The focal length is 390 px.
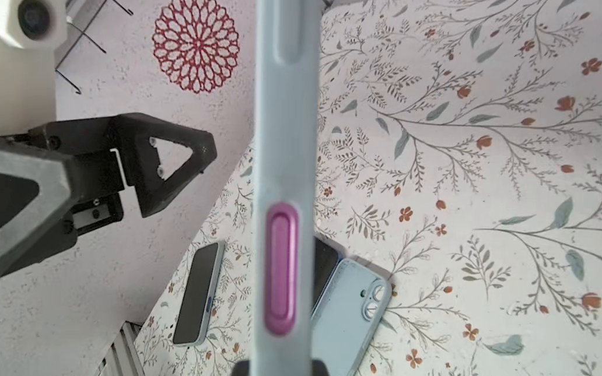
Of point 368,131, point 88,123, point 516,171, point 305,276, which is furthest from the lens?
point 368,131

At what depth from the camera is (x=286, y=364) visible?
0.066 meters

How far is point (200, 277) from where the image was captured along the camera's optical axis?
626 mm

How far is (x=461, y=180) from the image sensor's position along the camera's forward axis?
0.408 metres

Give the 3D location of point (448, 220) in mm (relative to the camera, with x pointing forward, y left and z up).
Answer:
(398, -144, -29)

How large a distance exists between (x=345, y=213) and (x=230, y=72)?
0.414m

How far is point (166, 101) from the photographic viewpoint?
708mm

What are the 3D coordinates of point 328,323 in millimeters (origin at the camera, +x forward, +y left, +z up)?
(438, -28, -136)

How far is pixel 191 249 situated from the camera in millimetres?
712

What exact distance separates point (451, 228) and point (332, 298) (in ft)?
0.483

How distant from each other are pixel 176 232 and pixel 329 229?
0.397m

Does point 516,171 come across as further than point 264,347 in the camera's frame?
Yes

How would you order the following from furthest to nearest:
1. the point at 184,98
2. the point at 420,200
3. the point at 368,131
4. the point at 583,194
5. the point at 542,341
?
the point at 184,98, the point at 368,131, the point at 420,200, the point at 583,194, the point at 542,341

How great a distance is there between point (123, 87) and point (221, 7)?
0.233 metres

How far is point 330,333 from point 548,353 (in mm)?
199

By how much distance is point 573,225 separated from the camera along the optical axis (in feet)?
1.061

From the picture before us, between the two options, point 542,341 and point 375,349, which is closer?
point 542,341

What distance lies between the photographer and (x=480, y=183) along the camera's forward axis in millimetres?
392

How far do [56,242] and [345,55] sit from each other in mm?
547

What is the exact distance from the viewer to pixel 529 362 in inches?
12.03

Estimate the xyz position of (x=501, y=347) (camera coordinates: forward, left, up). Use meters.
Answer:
(0.321, -0.155, -0.115)

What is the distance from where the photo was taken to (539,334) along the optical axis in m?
0.308

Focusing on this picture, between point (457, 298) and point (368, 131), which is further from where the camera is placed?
point (368, 131)
